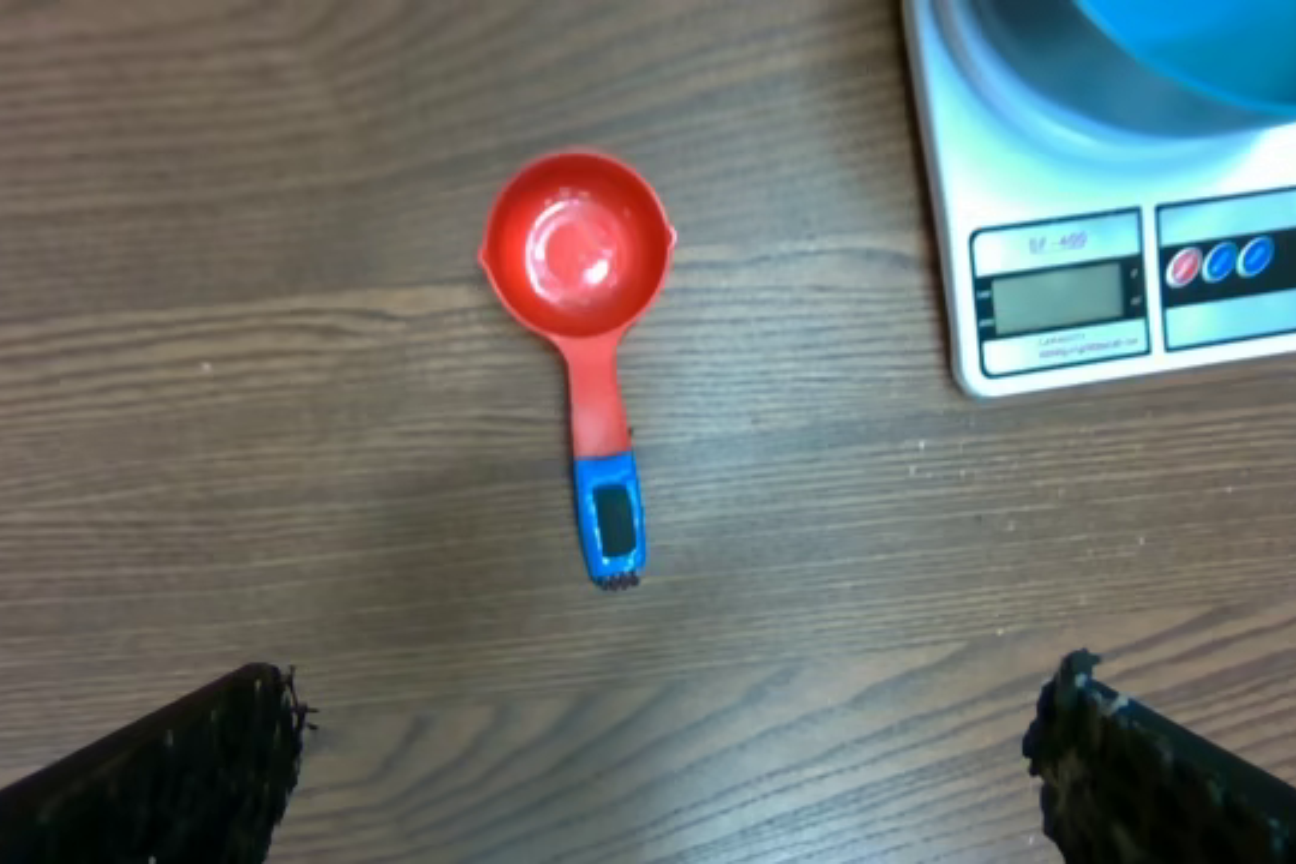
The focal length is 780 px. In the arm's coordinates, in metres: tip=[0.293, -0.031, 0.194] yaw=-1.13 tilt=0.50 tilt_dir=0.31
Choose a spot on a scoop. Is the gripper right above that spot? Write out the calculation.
Scoop: pixel (582, 267)
Going straight down, the gripper lands at: (638, 545)
Gap right in the image ≈ -0.021 m
Gap up in the image ≈ 0.103 m
Image right, in the arm's axes = (cos(yaw), sin(yaw)) = (cos(-1.13), sin(-1.13)) = (0.427, -0.904)
Image up, in the arm's axes = (-sin(yaw), cos(yaw)) = (0.904, 0.427)
Move = gap right × image right + gap up × image up = -0.021 × (0.427, -0.904) + 0.103 × (0.904, 0.427) = (0.084, 0.063) m
New position = tip + move = (0.293, -0.031) + (0.084, 0.063) = (0.377, 0.032) m
Distance to move = √(0.084² + 0.063²) = 0.105 m
Lined up (within 0.02 m)? 0.105 ≥ 0.02, so no
